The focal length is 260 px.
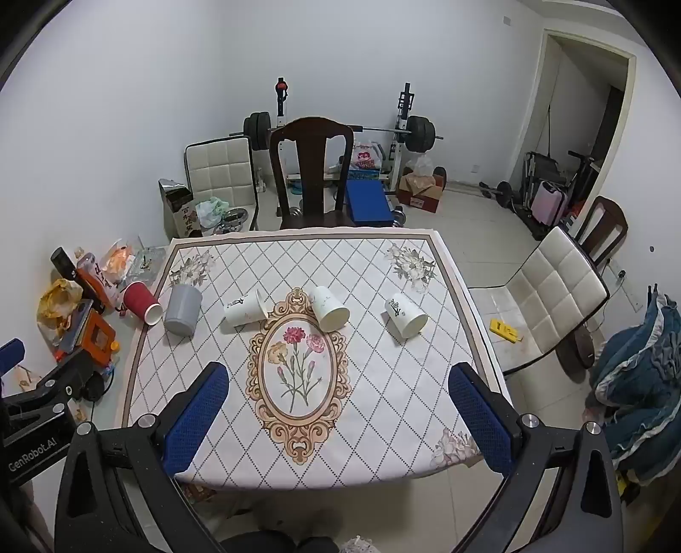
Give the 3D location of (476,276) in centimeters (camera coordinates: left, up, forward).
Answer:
(-98.1, 8.4, 168.6)

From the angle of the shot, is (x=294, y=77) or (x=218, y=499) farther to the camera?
(x=294, y=77)

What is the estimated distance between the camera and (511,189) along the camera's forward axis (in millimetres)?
2288

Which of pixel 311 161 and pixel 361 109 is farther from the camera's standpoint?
pixel 361 109

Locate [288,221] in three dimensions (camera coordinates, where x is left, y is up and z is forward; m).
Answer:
(0.271, 0.363, 1.369)

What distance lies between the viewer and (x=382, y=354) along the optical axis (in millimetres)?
545

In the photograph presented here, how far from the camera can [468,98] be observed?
173.7 cm

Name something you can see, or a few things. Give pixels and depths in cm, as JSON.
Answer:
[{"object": "floral tablecloth", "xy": [383, 383], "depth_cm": 50.3}, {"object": "cream padded chair", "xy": [549, 294], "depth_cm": 82.2}]

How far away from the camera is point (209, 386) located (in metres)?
0.090

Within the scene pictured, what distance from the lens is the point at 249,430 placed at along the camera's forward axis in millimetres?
424

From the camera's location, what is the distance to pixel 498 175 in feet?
7.964

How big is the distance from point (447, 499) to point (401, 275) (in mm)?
1014

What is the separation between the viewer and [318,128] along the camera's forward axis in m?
1.091

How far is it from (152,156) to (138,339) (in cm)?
86.7

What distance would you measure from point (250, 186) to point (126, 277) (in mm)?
912

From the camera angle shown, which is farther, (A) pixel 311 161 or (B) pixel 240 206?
(B) pixel 240 206

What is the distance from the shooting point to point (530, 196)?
2178 millimetres

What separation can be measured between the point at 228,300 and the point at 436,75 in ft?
7.809
